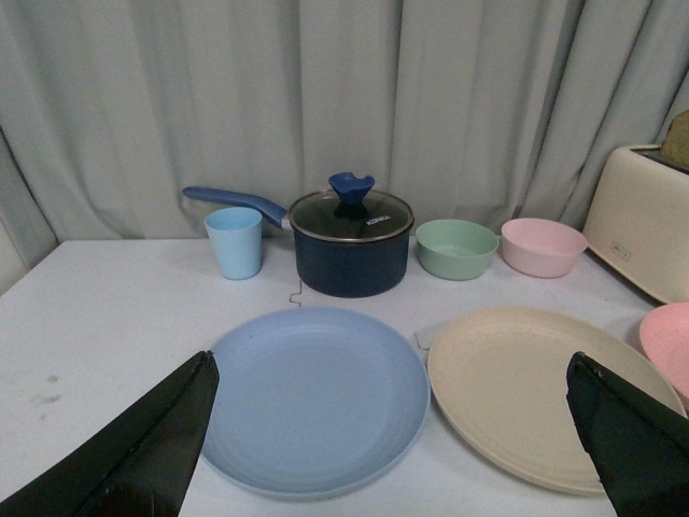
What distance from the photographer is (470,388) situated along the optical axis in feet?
1.39

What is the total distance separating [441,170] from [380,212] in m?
0.13

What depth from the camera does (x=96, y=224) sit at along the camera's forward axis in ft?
2.19

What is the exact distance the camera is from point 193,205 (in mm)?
652

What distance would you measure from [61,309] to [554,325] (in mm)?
609

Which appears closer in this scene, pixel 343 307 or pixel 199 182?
pixel 343 307

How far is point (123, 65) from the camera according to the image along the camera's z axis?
52.8cm

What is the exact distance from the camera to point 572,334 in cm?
47.8

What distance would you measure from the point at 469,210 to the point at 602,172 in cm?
20.3

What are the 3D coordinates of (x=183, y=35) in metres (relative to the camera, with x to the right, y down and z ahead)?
(-0.196, -0.279, 0.518)

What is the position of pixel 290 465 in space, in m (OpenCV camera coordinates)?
(-0.045, 0.168, 0.358)

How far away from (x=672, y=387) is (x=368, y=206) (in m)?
0.38

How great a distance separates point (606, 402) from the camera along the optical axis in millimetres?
85

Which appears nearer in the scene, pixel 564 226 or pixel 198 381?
pixel 198 381

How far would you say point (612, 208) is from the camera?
62.0cm

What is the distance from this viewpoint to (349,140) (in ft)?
1.97

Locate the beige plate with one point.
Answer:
[533, 388]

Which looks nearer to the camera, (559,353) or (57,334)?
(559,353)

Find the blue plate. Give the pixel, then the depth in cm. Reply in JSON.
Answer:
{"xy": [312, 400], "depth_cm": 42.0}
